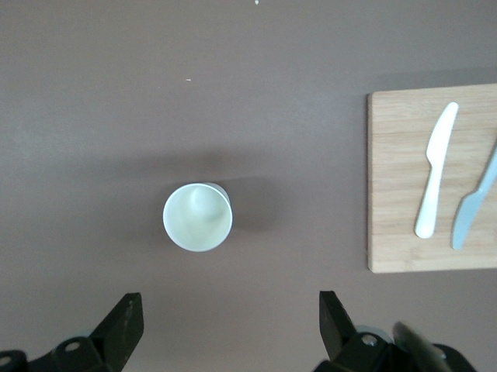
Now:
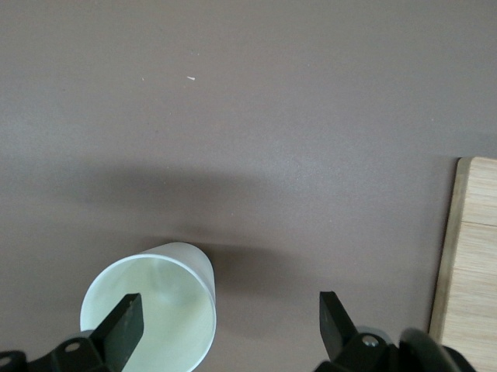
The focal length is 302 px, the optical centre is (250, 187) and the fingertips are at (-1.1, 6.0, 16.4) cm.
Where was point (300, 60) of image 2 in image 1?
[254, 52]
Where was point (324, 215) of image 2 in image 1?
[289, 148]
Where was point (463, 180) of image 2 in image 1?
[370, 108]
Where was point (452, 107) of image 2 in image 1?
[358, 61]
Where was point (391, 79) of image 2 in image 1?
[316, 51]
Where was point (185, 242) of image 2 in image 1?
[208, 181]
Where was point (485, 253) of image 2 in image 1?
[390, 150]
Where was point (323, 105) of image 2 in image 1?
[275, 78]
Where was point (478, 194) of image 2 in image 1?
[381, 115]
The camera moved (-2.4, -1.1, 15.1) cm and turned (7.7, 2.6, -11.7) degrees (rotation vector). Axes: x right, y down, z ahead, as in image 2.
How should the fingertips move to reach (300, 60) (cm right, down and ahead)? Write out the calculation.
In image 1: (254, 52)
Lens distortion: small
With the camera's turn undone = (254, 52) rotated by (-7.7, -2.6, 11.7) degrees = (262, 100)
Shift in y = 100 - 60 = 40 px
Pixels from centre = 100 - 187 = -87 px
Depth = (focal length * move down - pixels from centre * move ahead) / shift = (302 * (-1.1) - (-87) * 15.1) / 40 = (-332.2 - (-1313.7)) / 40 = 981.5 / 40 = 24.5 cm
Right of the camera ≈ 4.1 cm
Down from the camera ≈ -10.4 cm
Offset = (right, down, depth) - fingertips = (4.1, -10.4, 24.5) - (-1.1, 6.0, 16.4) = (5.2, -16.4, 8.1) cm
Would closing now pinch that exact spot? no
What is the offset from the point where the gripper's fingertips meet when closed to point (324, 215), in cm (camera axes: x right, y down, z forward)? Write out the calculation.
In image 1: (289, 148)
Lens distortion: small
With the camera's turn undone = (289, 148) rotated by (-7.7, -2.6, 11.7) degrees = (278, 196)
Shift in x = 278 - 324 = -46 px
Pixels from centre = 278 - 250 = 28 px
Depth = (focal length * move right - pixels from centre * move ahead) / shift = (302 * (-2.4) - 28 * 15.1) / (-46) = (-724.8 - 422.8) / (-46) = -1147.6 / (-46) = 24.9 cm
Right of the camera = (x - centre x) * depth / focal length = (324 - 250) * 24.9 / 302 = 6.1 cm
Down from the camera = (y - centre y) * depth / focal length = (215 - 187) * 24.9 / 302 = 2.3 cm
Offset = (right, down, depth) - fingertips = (6.1, 2.3, 24.9) - (-1.1, 6.0, 16.4) = (7.2, -3.7, 8.5) cm
Would closing now pinch that exact spot? no
